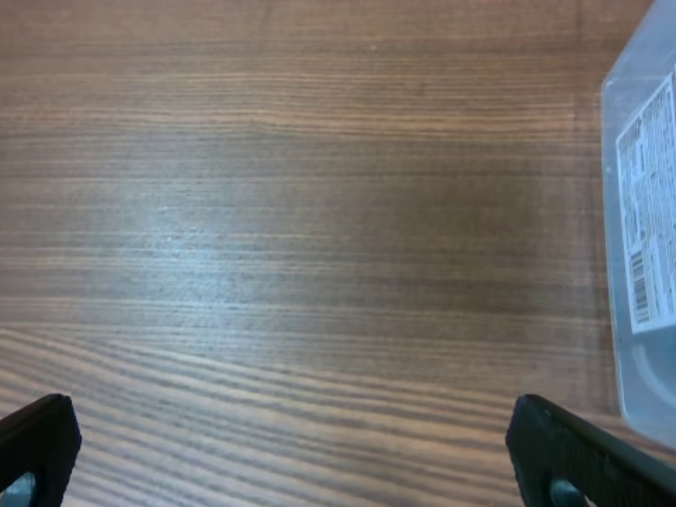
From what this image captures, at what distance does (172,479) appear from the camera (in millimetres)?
207

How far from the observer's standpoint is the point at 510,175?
8.85 inches

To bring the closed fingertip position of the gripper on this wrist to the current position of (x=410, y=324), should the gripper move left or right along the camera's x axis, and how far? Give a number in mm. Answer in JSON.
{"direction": "right", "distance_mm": 42}

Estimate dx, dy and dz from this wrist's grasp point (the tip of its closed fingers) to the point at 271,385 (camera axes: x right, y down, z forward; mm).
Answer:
(-22, 28, 118)

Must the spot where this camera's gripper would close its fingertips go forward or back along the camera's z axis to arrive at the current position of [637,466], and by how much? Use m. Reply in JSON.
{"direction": "back", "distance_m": 0.027}

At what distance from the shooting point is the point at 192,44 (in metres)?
0.264

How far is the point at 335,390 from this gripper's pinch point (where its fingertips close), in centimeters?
11.9

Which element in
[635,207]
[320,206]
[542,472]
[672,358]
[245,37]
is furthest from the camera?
[245,37]

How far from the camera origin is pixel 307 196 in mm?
233

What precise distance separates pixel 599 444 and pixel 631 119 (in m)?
0.156

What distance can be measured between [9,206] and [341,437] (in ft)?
0.749

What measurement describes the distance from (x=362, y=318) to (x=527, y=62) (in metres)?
0.153

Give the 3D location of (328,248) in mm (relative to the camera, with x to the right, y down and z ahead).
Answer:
(-5, -2, 225)

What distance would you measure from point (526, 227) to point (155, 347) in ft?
0.615

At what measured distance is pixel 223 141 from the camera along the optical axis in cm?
24.6

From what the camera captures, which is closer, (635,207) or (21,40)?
(635,207)

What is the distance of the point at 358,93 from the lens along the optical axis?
0.800 ft

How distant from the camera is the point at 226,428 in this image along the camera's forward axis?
0.689 ft

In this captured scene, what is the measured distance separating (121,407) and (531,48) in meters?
0.274

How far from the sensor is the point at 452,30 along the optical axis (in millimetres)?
247

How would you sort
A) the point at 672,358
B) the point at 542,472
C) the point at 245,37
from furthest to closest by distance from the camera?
the point at 245,37
the point at 672,358
the point at 542,472

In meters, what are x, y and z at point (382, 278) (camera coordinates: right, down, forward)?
(0.020, 0.012, 0.219)

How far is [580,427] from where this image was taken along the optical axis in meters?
0.079

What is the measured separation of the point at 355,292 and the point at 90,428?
0.486 ft

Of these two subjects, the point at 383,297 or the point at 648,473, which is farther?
the point at 383,297

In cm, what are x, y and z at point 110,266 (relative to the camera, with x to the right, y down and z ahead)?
(-12.2, 0.7, 23.6)

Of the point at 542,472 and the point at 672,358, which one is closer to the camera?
the point at 542,472
